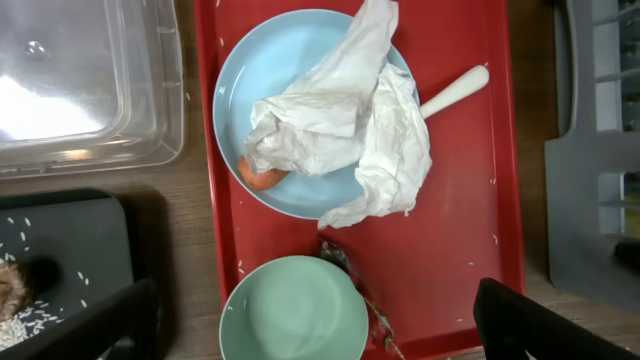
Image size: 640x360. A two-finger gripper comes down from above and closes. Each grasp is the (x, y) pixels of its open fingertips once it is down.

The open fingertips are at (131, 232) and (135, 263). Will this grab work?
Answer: No

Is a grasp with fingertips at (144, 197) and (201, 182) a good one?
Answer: No

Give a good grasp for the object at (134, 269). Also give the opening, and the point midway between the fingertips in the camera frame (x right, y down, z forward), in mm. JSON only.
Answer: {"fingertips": [[116, 241], [146, 234]], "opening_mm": 25, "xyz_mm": [-160, 49, 272]}

